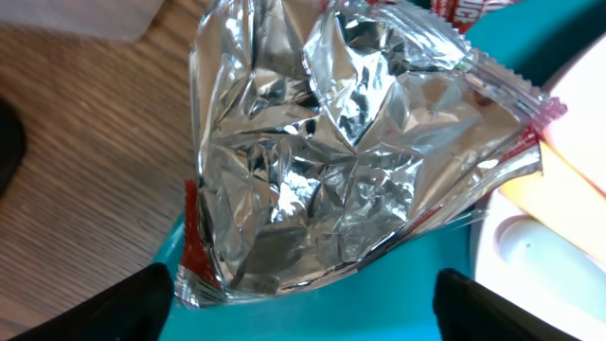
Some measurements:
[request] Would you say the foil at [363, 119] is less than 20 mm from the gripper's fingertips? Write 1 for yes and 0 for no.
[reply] 0
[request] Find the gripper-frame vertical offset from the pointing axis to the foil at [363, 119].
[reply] up 47 mm
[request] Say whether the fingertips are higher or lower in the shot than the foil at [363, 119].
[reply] lower
